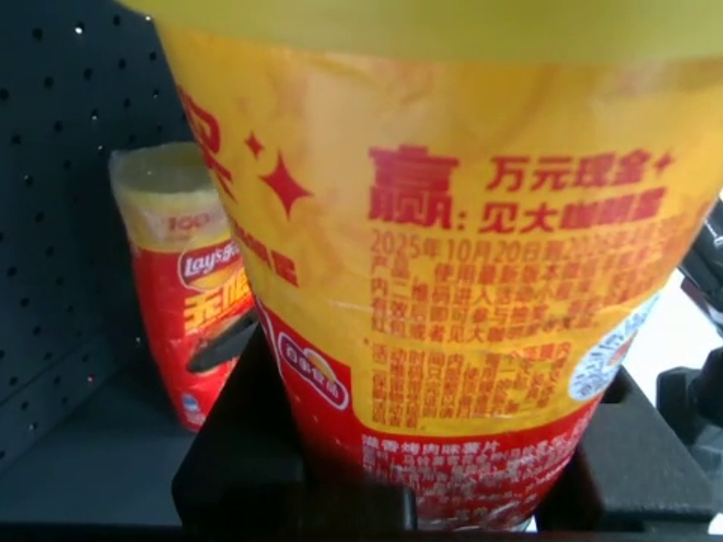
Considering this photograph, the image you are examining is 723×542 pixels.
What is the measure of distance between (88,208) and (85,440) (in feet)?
0.553

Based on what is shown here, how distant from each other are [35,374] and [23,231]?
0.102m

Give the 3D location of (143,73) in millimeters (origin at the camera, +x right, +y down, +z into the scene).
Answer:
(-141, -128, 322)

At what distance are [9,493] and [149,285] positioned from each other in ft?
0.578

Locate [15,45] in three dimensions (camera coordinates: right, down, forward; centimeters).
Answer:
(-17.1, -11.2, 24.8)

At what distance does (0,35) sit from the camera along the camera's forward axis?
0.240m

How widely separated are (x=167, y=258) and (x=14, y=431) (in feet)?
0.579

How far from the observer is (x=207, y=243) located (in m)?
0.271

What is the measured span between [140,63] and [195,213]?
131 millimetres

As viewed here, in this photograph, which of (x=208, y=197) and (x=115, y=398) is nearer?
(x=208, y=197)

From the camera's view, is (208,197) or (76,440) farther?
(76,440)

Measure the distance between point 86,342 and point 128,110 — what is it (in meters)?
0.168

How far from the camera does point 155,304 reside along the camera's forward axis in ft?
0.963

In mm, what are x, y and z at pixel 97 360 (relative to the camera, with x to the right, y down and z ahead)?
(-201, 68, 377)

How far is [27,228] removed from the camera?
288mm

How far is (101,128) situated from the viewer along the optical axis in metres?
0.309

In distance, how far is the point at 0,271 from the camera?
282 millimetres

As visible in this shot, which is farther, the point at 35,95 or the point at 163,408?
the point at 163,408

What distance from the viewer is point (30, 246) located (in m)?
0.293

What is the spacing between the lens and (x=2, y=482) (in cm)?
32.4

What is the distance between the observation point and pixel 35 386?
33.0 cm
